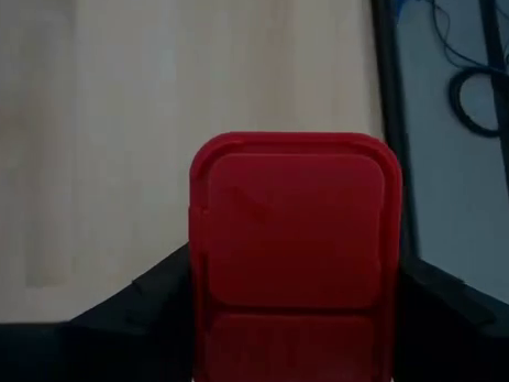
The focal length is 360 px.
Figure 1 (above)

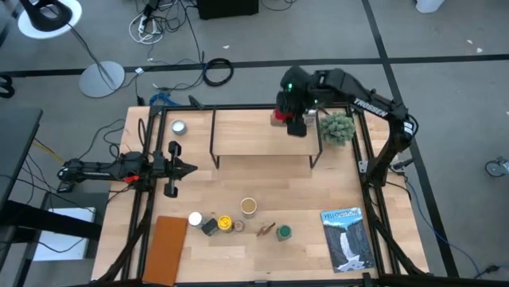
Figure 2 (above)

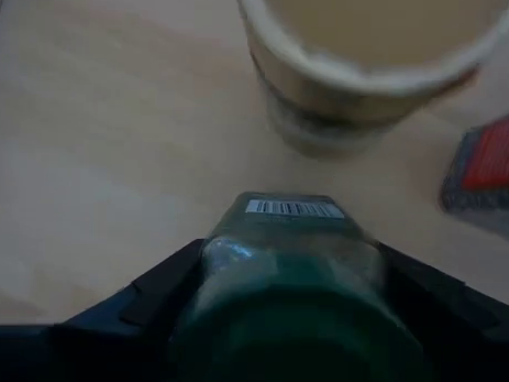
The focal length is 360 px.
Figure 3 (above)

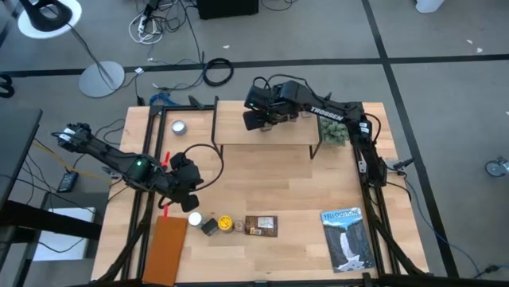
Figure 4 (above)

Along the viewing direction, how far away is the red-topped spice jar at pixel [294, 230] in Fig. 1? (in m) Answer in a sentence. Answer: The distance between the lens and the red-topped spice jar at pixel [294, 230] in Fig. 1 is 0.078 meters.
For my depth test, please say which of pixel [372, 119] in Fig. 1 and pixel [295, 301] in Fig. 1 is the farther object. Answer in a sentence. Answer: Of pixel [372, 119] in Fig. 1 and pixel [295, 301] in Fig. 1, the more distant from the viewpoint is pixel [372, 119] in Fig. 1.
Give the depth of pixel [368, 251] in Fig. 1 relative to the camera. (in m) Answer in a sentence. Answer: In camera coordinates, pixel [368, 251] in Fig. 1 has a depth of 0.079 meters.
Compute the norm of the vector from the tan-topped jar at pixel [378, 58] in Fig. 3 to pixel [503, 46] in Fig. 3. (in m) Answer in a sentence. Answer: The vector from the tan-topped jar at pixel [378, 58] in Fig. 3 to pixel [503, 46] in Fig. 3 has a length of 0.146 meters.
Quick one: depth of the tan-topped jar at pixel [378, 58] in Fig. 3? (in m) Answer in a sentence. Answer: The photo places the tan-topped jar at pixel [378, 58] in Fig. 3 at a depth of 0.067 meters.
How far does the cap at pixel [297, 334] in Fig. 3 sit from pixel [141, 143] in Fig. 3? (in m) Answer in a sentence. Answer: The segment joining pixel [141, 143] in Fig. 3 and the cap at pixel [297, 334] in Fig. 3 has a length of 0.156 meters.
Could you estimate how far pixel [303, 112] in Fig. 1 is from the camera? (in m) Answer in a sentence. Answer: Pixel [303, 112] in Fig. 1 lies at roughly 0.406 meters from the camera.
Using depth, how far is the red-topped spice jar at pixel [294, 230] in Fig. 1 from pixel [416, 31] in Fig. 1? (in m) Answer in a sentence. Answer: The Euclidean distance from the red-topped spice jar at pixel [294, 230] in Fig. 1 to pixel [416, 31] in Fig. 1 measures 1.546 meters.
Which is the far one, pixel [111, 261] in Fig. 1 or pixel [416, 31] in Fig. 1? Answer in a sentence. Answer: Comparing pixel [416, 31] in Fig. 1 and pixel [111, 261] in Fig. 1, the more distant object is pixel [416, 31] in Fig. 1.
